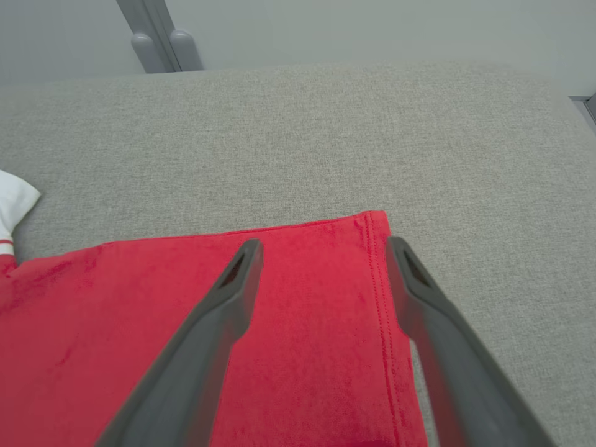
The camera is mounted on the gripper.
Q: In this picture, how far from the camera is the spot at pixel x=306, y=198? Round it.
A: Maybe 24cm.
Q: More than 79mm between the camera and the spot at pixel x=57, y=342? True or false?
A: true
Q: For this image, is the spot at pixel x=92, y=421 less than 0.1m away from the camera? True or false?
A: false
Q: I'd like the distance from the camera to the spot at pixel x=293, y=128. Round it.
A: Roughly 27cm from the viewpoint.
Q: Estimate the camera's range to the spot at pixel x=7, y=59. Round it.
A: About 55cm from the camera.
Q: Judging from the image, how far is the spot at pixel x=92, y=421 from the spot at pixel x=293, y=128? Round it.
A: roughly 24cm
